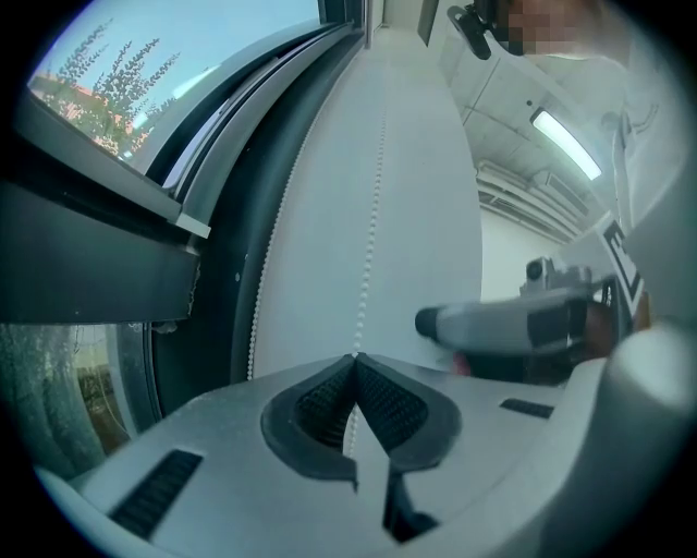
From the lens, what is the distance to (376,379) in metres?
0.083

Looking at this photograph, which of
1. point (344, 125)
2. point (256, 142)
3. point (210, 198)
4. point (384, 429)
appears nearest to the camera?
point (384, 429)

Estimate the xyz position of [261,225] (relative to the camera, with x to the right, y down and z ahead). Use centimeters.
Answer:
(-7.9, -4.8, 13.4)

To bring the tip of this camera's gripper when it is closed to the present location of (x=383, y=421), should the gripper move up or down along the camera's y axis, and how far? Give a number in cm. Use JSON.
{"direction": "down", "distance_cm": 2.7}

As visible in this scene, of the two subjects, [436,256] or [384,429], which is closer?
[384,429]

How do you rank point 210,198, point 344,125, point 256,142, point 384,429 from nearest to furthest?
point 384,429, point 210,198, point 256,142, point 344,125

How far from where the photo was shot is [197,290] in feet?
0.386

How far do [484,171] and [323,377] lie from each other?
2234mm

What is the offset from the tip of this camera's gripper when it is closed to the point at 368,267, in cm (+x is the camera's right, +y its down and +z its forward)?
(1.0, -6.4, 4.9)

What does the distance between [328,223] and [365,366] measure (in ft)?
0.443

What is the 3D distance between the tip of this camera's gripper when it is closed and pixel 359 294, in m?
0.060

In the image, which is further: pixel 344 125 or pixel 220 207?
pixel 344 125

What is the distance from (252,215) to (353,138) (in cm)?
16.5

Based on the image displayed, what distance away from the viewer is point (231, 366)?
11.3 cm

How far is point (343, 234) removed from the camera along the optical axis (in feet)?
0.534

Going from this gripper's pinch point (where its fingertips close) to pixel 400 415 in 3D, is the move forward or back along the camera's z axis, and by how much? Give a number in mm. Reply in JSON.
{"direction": "back", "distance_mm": 45}

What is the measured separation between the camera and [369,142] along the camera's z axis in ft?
0.586

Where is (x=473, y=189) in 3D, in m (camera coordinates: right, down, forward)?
(0.154, -0.112, 0.163)

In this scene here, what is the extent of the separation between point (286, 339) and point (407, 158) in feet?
0.824

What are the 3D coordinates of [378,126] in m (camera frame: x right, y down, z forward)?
(0.040, -0.215, 0.184)

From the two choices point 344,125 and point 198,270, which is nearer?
point 198,270

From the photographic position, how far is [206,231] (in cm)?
10.8

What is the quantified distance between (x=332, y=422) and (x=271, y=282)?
13.2 cm

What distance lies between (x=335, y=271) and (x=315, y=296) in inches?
1.25

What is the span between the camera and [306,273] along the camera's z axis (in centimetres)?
15.8

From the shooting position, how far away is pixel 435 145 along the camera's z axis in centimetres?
17.5

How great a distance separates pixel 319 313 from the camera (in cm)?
15.5
